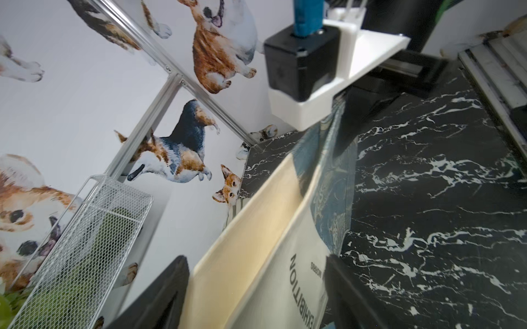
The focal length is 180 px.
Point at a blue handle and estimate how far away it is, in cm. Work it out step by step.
Location: (304, 22)
Endpoints: (294, 18), (322, 18)
Span in the image = 322 - 294 = 28 px
Actual span ~ 1.4 cm
Distance = focal length * actual span / span in the image = 180 * 1.4 / 28 = 9.0 cm
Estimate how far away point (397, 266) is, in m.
0.350
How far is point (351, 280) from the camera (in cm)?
7.8
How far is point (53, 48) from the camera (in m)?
0.453
